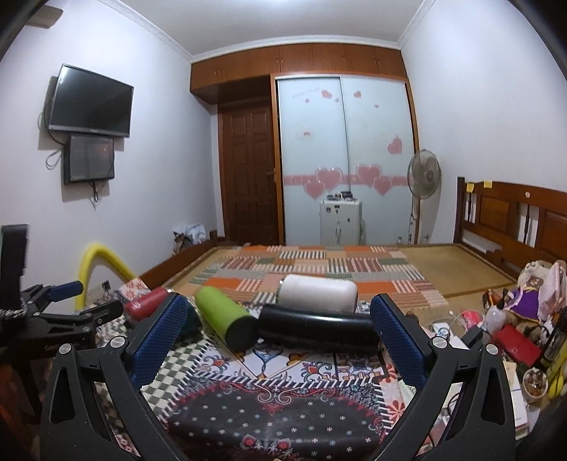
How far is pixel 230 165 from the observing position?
2.89 metres

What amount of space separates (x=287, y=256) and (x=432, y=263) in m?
0.87

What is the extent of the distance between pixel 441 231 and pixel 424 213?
32.4 centimetres

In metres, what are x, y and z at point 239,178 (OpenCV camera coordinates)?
(-0.510, -0.768, 2.907)

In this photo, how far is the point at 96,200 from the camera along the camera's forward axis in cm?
106.0

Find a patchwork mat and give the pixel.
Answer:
[319,270]

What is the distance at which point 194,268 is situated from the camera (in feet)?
3.88

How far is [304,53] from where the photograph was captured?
179.1 cm

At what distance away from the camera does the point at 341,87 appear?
186.5 centimetres

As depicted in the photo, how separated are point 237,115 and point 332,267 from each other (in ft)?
8.46

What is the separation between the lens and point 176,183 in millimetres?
2048

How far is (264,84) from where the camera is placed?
217.6 cm

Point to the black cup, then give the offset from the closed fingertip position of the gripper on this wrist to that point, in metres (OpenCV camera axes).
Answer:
[319,330], offset (0.059, 0.098, 0.156)

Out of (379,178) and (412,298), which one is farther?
(379,178)

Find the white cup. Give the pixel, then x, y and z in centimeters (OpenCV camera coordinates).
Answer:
(319, 293), at (7.0, 9.6, 35.1)

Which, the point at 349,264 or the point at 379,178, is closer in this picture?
the point at 349,264

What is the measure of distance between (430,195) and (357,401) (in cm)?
191.9

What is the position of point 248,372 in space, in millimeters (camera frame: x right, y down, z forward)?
(-40, 194, 264)

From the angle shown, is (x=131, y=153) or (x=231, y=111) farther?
(x=231, y=111)

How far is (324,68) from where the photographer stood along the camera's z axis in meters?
1.81
